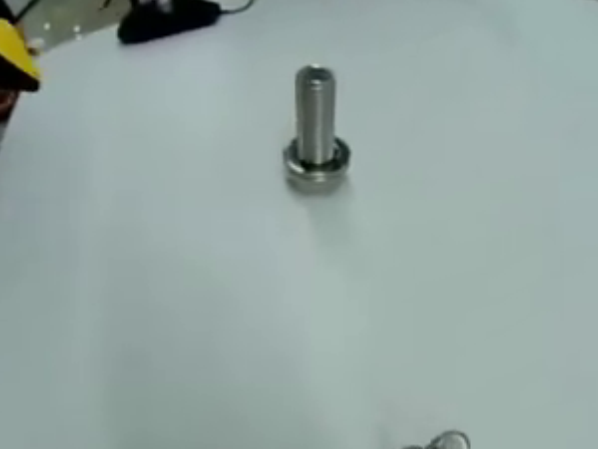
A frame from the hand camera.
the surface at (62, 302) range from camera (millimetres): 194
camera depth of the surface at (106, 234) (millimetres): 222
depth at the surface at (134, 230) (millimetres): 221
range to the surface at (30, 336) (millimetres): 181
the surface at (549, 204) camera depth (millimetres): 224
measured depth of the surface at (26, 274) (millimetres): 208
